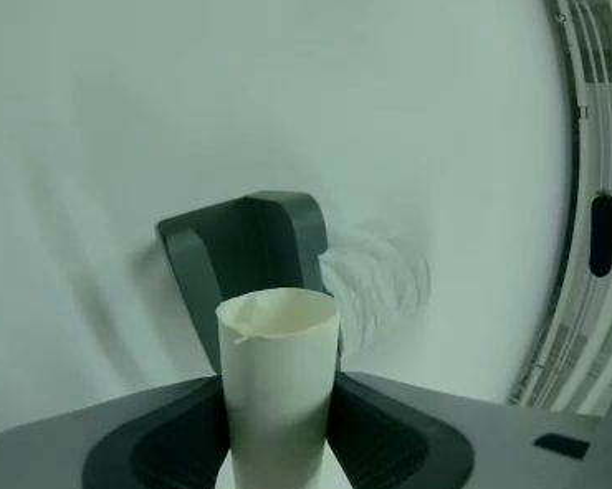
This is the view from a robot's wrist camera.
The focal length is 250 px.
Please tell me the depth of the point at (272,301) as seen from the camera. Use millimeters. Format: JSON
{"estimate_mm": 92}
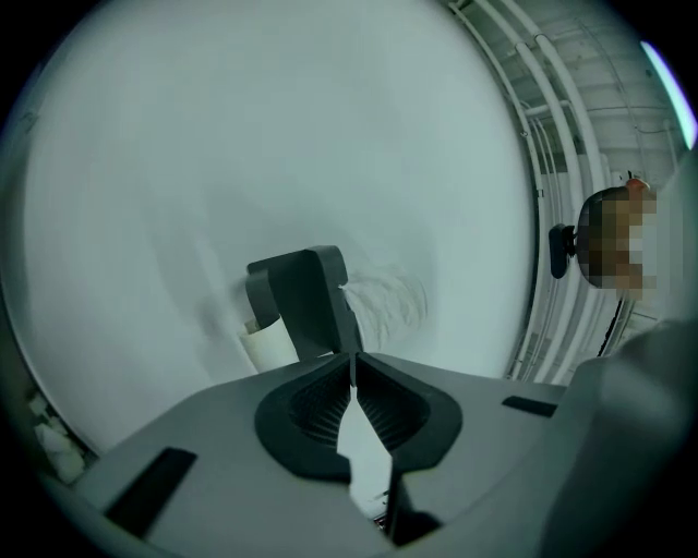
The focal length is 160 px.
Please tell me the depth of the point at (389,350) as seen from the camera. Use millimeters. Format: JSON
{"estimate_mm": 313}
